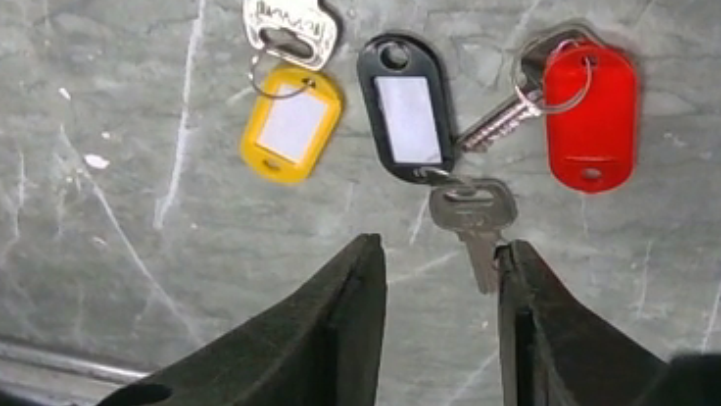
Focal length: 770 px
1. Is the red tag at (588, 134) more than 2 inches in width?
no
2. Along the viewing direction, how far away is the yellow-tagged key at (288, 132)?
8.6 inches
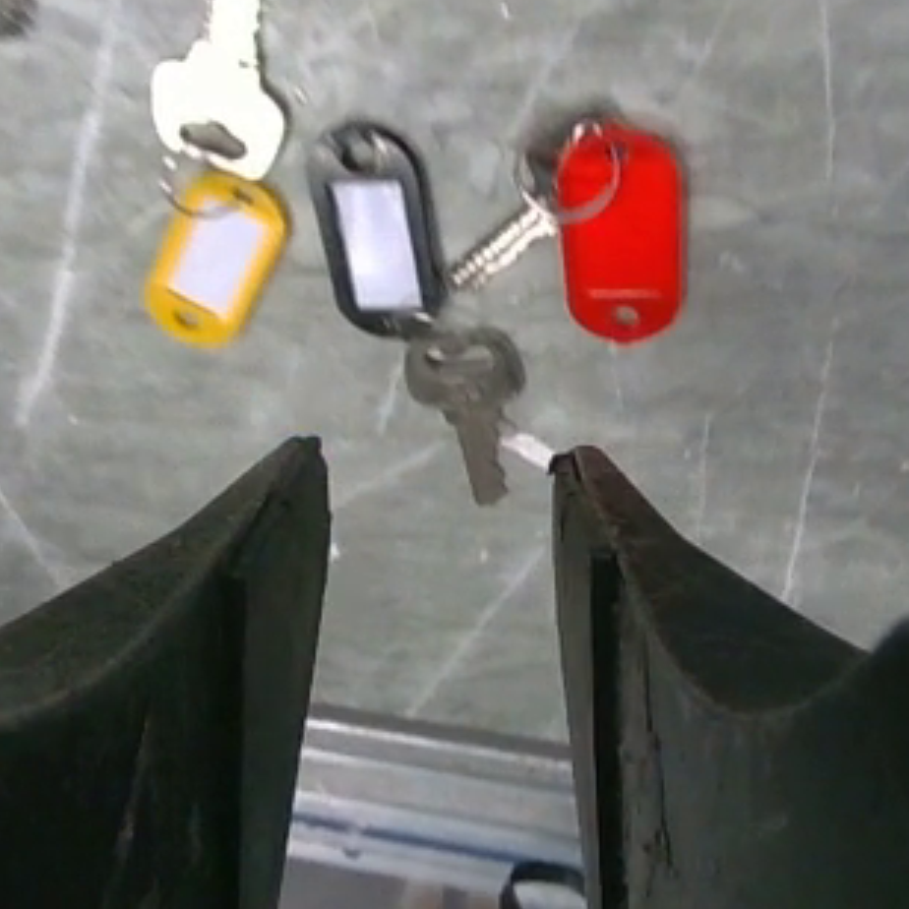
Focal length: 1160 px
3. Along the viewing direction, how far away is the red tag at (618, 175)?
8.2 inches
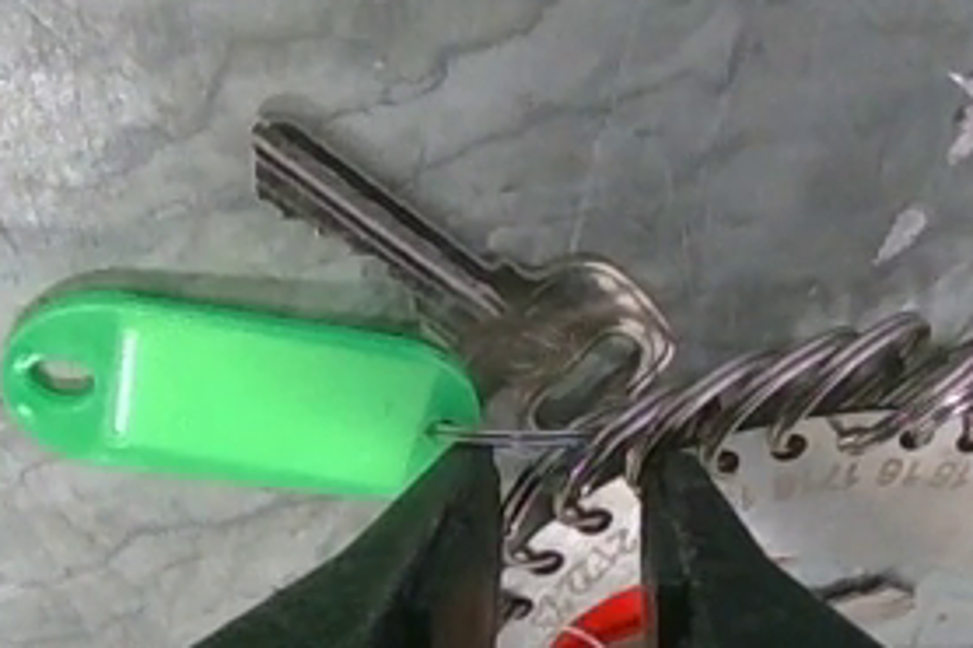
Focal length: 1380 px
4. Along the viewing direction, how far away is the green-tagged key at (127, 380)?
5.5 inches
